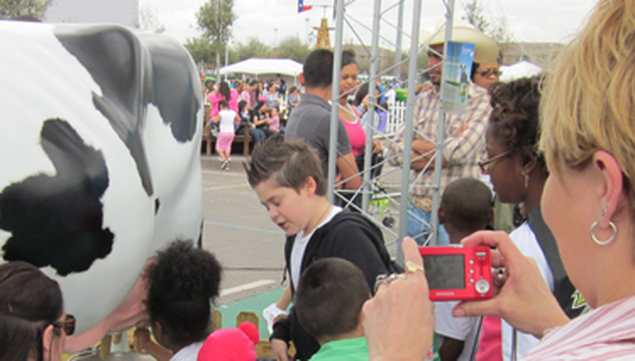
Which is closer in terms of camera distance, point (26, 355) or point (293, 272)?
point (26, 355)

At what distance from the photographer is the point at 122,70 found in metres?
2.53

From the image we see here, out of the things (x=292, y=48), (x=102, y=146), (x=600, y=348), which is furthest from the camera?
(x=292, y=48)

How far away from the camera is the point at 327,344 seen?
1878 mm

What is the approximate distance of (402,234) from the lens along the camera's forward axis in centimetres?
492

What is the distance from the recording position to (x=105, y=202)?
222 cm

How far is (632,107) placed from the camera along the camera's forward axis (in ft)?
2.82

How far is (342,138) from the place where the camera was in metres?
4.92

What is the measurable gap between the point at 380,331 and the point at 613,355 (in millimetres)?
432

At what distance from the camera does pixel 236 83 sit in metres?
24.6

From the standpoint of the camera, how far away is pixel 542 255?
6.40ft

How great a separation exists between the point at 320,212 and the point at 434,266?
1309mm

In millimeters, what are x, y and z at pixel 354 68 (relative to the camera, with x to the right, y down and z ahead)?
(273, -849, 5582)

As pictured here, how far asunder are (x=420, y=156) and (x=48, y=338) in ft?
11.8

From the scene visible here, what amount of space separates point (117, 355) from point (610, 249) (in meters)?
2.28

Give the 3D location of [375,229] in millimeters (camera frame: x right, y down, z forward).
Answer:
(208, 183, 2681)

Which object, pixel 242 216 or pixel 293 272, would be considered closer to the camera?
pixel 293 272

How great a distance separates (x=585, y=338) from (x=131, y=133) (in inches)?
74.4

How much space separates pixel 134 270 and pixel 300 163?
71cm

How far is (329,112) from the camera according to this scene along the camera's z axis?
478 centimetres

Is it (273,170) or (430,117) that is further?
(430,117)

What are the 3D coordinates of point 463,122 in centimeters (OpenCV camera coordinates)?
(97, -39, 504)

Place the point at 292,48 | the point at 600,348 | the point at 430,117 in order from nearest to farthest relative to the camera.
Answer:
the point at 600,348 < the point at 430,117 < the point at 292,48
